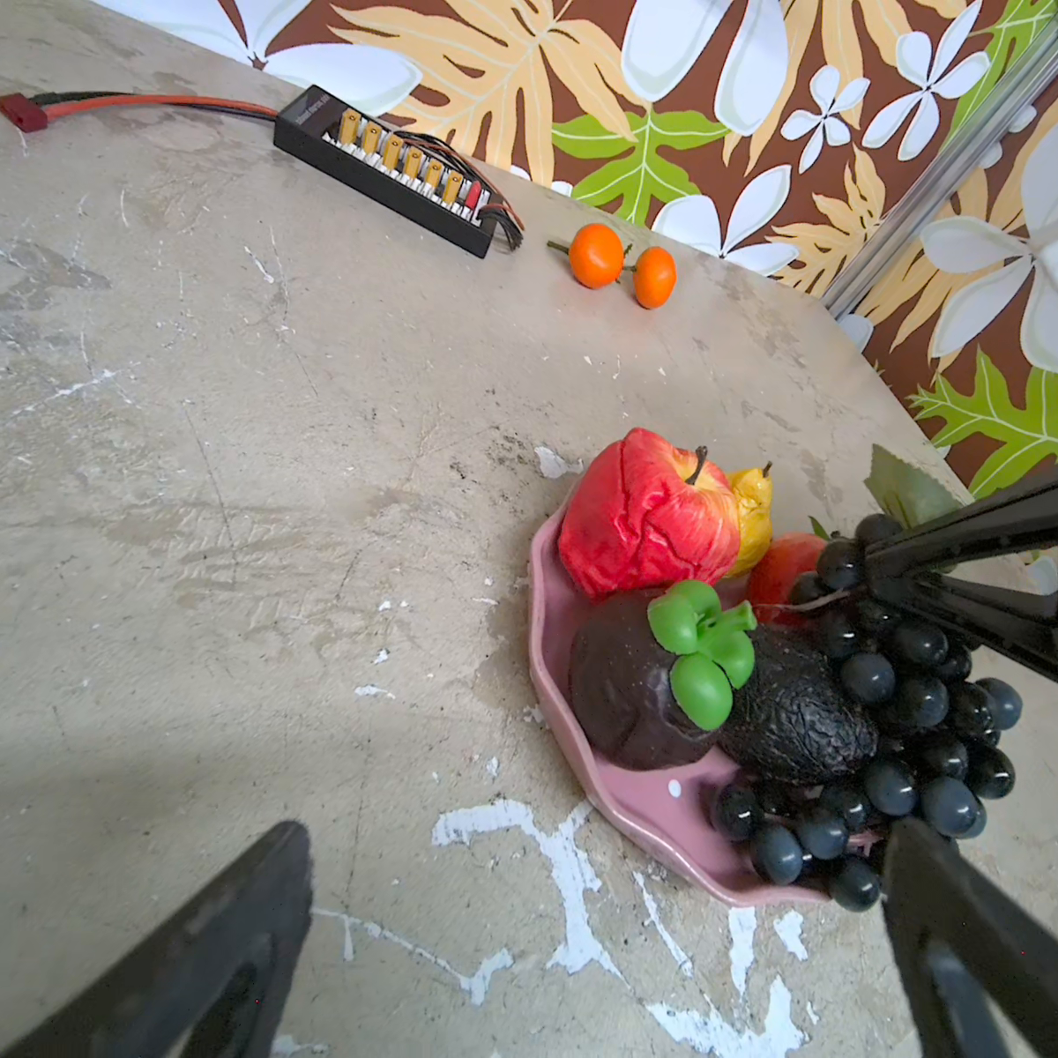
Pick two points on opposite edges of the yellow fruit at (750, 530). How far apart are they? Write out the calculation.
Physical size ≈ 4.7 cm
Edges: (750, 571), (751, 469)
Size in the image = sqrt((751 - 750)^2 + (571 - 469)^2) = 102 px
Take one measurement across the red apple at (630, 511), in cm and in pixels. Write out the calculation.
Physical size ≈ 7.0 cm
Edges: (563, 522), (734, 496)
Size in the image = sqrt((734 - 563)^2 + (522 - 496)^2) = 173 px
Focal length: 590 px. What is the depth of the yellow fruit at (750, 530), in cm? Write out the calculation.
Distance from the camera = focal length * physical size / size in the image = 590 * 4.7 / 102 = 27.2 cm
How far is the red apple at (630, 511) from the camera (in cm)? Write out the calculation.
Distance from the camera = focal length * physical size / size in the image = 590 * 7.0 / 173 = 23.9 cm
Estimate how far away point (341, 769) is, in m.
0.186
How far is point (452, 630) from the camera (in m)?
0.234
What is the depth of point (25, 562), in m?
0.175
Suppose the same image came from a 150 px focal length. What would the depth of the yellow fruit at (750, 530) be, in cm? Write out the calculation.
Distance from the camera = focal length * physical size / size in the image = 150 * 4.7 / 102 = 6.9 cm
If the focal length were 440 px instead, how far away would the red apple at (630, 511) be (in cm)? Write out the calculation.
Distance from the camera = focal length * physical size / size in the image = 440 * 7.0 / 173 = 17.8 cm
